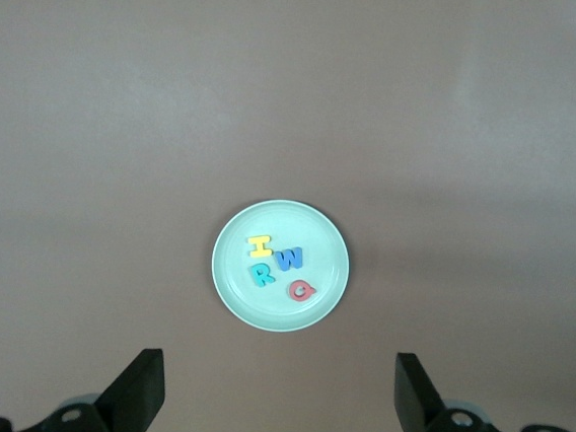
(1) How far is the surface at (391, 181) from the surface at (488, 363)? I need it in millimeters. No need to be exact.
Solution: Approx. 344 millimetres
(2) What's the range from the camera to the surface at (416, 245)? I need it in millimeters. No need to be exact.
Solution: Approx. 589 millimetres
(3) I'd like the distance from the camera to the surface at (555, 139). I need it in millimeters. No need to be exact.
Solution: Approx. 559 millimetres
